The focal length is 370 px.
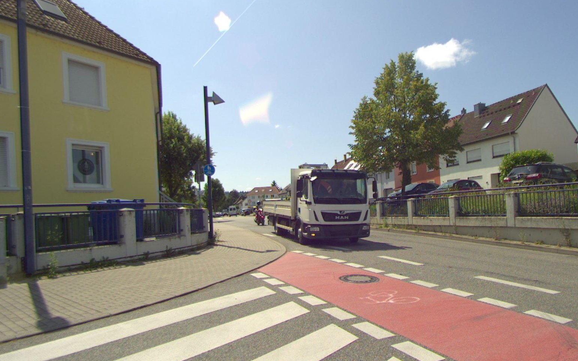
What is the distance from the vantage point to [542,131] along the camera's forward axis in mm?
36443

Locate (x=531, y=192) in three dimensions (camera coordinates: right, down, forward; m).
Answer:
(8.70, 0.40, 12.64)

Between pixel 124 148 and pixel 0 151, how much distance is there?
13.1 feet

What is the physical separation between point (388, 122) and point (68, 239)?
15.4m

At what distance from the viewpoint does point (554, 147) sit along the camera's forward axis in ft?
121

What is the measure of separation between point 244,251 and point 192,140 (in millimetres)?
37293

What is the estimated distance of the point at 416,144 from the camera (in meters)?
19.7

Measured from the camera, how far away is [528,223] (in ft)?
38.0

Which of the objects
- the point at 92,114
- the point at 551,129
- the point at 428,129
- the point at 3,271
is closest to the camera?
the point at 3,271

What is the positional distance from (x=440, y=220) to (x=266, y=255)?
345 inches

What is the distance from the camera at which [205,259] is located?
8960 millimetres

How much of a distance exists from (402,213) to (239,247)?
9.83 m

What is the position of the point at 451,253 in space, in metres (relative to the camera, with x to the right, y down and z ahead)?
(4.42, 1.90, 9.70)

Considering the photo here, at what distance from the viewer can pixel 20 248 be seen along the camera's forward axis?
7.72m

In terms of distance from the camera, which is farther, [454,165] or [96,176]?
[454,165]

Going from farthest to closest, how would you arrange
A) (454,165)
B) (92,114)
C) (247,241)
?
(454,165)
(92,114)
(247,241)

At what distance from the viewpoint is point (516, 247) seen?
433 inches

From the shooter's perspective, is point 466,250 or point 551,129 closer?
point 466,250

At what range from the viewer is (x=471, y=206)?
1401 cm

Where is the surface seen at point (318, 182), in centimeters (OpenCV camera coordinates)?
(111, 7, 1370)

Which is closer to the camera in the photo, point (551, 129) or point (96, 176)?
point (96, 176)

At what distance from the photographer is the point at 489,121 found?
39880mm

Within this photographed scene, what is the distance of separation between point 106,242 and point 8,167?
20.0 feet
